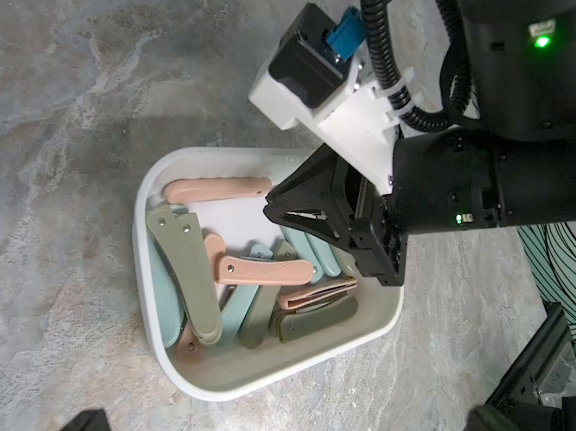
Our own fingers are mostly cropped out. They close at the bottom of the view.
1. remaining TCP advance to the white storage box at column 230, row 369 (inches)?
Approximately 5.5 in.
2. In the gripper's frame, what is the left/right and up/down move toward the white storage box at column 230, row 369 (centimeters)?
Left: 4.1 cm, down: 13.9 cm.
